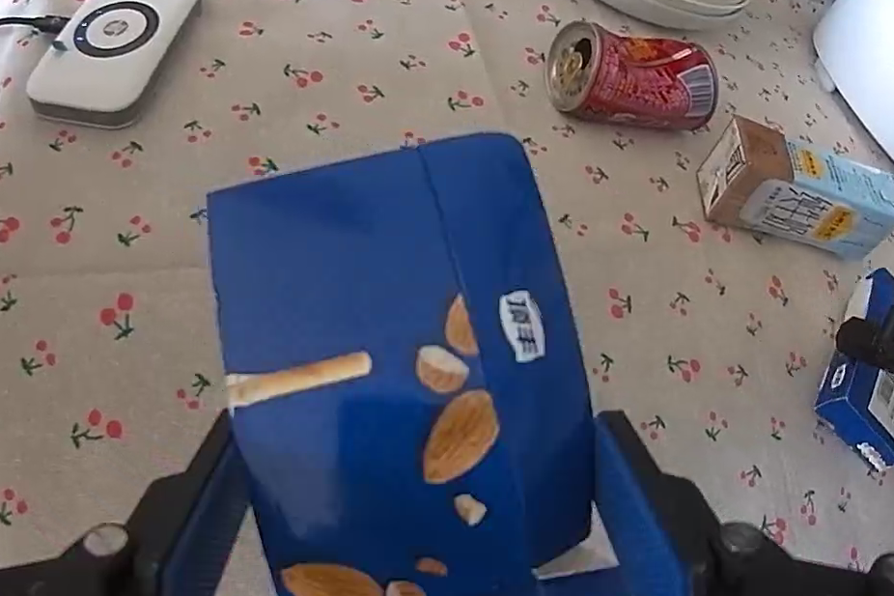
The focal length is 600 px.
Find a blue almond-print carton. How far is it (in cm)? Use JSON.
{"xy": [400, 347], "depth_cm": 10.4}
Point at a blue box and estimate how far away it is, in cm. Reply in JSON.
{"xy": [867, 404], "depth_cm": 21.6}
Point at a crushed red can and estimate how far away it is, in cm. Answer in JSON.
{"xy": [641, 81], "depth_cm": 27.7}
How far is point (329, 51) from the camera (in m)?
0.273
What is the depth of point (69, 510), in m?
0.154
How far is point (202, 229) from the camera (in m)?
0.213
